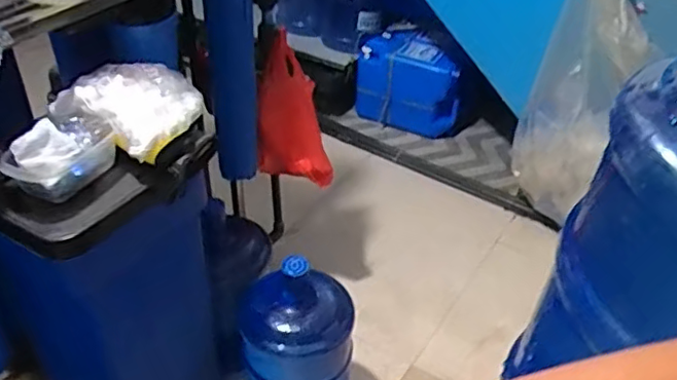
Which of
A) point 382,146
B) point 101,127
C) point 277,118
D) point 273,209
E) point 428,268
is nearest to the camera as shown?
point 101,127

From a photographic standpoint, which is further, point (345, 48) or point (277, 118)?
point (345, 48)

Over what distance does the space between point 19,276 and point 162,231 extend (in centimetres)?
23.9

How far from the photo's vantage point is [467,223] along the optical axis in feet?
6.77

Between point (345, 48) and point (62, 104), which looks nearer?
point (62, 104)

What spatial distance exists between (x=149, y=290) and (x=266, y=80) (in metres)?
0.62

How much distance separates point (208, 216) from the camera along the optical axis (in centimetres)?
143.4

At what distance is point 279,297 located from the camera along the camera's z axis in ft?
4.39

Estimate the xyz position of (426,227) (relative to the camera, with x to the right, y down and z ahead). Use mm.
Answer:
(281, 120, 2053)

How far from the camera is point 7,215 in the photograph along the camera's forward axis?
3.256ft

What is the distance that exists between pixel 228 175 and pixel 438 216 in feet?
2.54

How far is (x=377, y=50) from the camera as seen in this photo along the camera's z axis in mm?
2355

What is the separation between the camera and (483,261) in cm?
200.9

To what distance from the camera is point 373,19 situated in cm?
243.6

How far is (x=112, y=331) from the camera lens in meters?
1.12

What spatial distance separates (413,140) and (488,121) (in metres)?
0.33

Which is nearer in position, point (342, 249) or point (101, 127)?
point (101, 127)

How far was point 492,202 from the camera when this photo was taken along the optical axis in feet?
6.89

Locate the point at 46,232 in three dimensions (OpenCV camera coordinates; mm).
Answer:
(-416, 61, 917)

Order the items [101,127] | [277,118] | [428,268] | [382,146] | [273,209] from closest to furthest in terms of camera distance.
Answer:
[101,127], [277,118], [273,209], [428,268], [382,146]

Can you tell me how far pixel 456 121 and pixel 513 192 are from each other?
34.8 centimetres

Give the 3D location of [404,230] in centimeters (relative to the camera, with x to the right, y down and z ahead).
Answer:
(21.2, 13.0, 205.1)

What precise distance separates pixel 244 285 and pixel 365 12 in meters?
1.35
